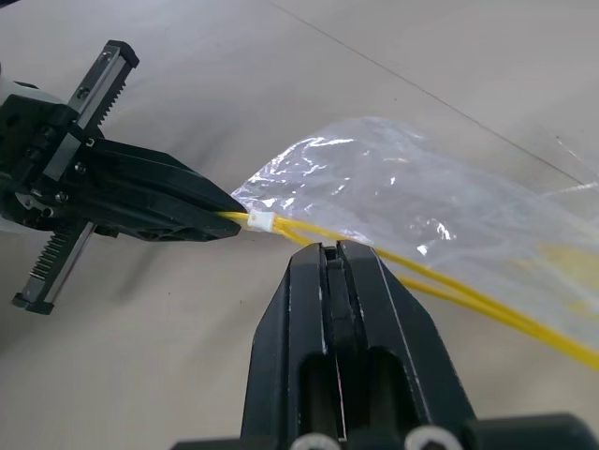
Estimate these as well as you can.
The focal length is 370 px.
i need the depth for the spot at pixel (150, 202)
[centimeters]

Around 14.4 centimeters.

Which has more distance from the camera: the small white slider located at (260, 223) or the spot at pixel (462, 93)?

Probably the spot at pixel (462, 93).

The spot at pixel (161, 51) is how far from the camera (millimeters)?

About 346 millimeters from the camera.

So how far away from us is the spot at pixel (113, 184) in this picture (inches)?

I'd estimate 5.9 inches.

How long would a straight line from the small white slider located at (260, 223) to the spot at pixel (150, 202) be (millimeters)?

Best guess: 44 millimeters.

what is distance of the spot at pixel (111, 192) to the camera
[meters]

Looks like 0.148 meters.

